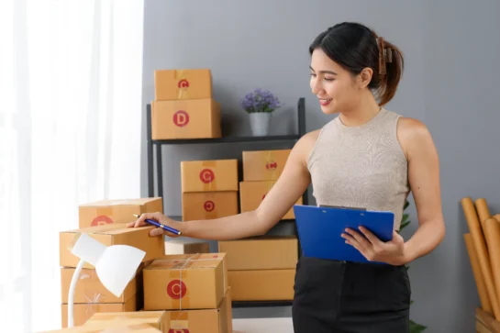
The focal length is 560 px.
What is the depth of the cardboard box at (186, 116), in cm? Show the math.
Edges: (151, 120), (220, 118)
Real size: about 36.6 cm
Size in pixels = sqrt((220 - 151)^2 + (120 - 118)^2) = 69 px
Distance = focal length * real size / size in pixels = 560 * 36.6 / 69 = 297.0 cm
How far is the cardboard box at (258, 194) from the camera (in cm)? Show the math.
Edges: (239, 192), (303, 203)
Real size: about 34.3 cm
Size in pixels = sqrt((303 - 239)^2 + (203 - 192)^2) = 65 px
Distance = focal length * real size / size in pixels = 560 * 34.3 / 65 = 295.5 cm
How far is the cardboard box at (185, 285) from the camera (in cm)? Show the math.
Edges: (143, 283), (227, 280)
Real size: about 25.6 cm
Size in pixels = sqrt((227 - 143)^2 + (283 - 280)^2) = 84 px
Distance = focal length * real size / size in pixels = 560 * 25.6 / 84 = 170.7 cm
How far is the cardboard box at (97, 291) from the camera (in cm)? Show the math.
Edges: (60, 285), (136, 285)
Real size: about 21.7 cm
Size in pixels = 136 - 60 = 76 px
Distance = focal length * real size / size in pixels = 560 * 21.7 / 76 = 159.9 cm
